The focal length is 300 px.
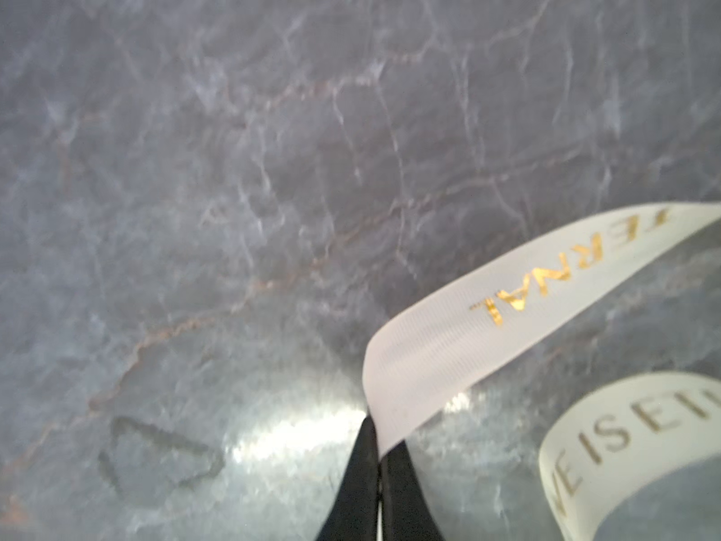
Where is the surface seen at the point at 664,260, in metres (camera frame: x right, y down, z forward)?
(0.080, -0.002, 0.075)

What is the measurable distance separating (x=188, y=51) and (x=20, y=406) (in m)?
0.130

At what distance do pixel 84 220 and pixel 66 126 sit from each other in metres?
0.024

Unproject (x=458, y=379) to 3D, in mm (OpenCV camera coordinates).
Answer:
(30, 31, 91)

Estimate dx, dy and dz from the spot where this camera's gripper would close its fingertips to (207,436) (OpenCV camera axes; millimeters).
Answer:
(-57, 6, 14)

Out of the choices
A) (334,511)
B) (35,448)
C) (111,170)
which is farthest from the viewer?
(35,448)

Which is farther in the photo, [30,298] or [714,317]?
[30,298]

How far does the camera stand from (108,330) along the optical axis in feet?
0.340

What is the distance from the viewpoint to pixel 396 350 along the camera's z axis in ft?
0.300

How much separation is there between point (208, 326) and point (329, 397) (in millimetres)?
43

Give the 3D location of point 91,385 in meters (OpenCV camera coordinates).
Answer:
(-0.091, 0.037, 0.111)

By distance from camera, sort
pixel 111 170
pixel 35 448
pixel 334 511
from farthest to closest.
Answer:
pixel 35 448 > pixel 111 170 > pixel 334 511

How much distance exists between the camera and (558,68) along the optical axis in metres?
0.068

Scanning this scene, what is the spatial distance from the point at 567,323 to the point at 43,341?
165 mm

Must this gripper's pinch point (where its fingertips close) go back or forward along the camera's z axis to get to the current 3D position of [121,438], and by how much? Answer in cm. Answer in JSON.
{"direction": "forward", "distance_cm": 2.0}

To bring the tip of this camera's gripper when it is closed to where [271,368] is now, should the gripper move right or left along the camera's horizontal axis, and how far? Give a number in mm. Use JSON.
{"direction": "left", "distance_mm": 33}

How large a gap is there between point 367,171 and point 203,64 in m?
0.049

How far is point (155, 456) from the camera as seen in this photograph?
0.115 m

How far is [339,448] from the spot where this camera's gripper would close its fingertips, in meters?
0.017

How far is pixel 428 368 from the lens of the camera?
91 mm

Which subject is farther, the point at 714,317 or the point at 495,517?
the point at 495,517

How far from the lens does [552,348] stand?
0.279 feet

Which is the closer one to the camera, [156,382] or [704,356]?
[704,356]

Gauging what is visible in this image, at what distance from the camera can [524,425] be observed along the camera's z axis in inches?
3.63

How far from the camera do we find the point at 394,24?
7.0 cm

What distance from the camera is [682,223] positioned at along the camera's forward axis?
0.236 feet

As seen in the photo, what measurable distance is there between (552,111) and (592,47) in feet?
0.048
